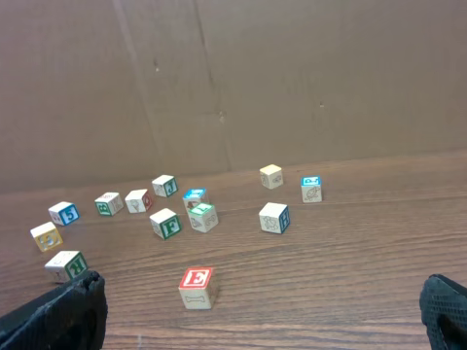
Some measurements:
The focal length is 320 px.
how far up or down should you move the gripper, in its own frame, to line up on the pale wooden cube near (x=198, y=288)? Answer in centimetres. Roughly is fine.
The up/down offset of the pale wooden cube near (x=198, y=288) from the tool axis, in the gripper's own frame, is 17 cm down.
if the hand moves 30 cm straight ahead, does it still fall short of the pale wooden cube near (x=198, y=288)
No.
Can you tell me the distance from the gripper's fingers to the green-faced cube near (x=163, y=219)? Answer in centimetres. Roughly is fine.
That's about 39 cm.
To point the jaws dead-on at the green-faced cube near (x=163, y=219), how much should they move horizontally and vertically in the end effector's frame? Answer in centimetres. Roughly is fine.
Shift 16 cm to the left and 18 cm down.
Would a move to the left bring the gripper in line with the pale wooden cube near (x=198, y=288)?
Yes.
